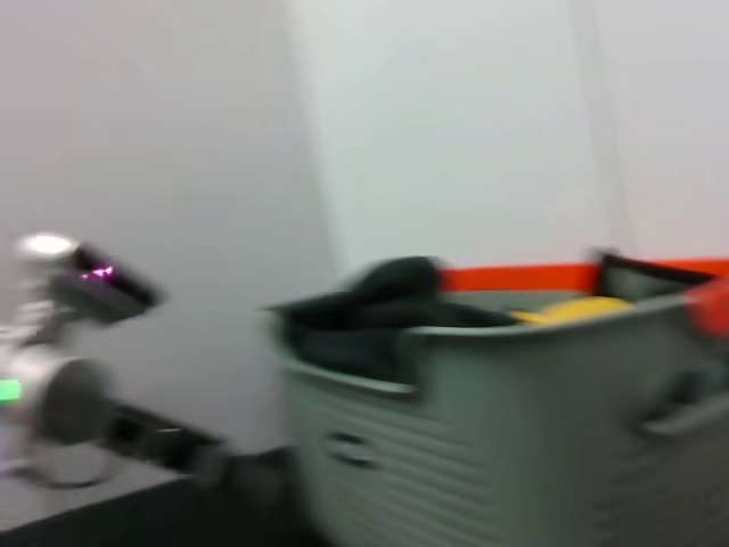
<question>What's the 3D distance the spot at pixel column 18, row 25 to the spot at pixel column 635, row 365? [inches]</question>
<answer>Approx. 24.5 in.</answer>
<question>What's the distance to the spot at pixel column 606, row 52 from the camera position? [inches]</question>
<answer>Approx. 22.9 in.</answer>
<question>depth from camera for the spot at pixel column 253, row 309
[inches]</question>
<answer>Approx. 31.1 in.</answer>
